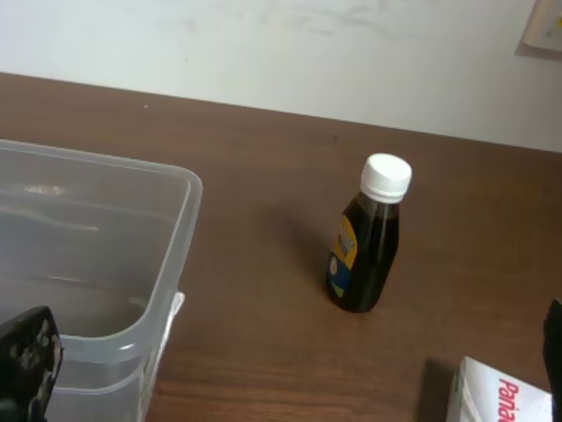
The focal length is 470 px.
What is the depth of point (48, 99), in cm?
55.9
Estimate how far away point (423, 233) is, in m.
0.446
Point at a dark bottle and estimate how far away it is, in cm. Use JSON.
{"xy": [363, 256], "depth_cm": 31.3}
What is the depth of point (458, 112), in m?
0.659
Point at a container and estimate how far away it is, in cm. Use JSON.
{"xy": [25, 226], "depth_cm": 29.6}
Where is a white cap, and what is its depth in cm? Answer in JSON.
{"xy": [389, 171], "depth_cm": 29.4}
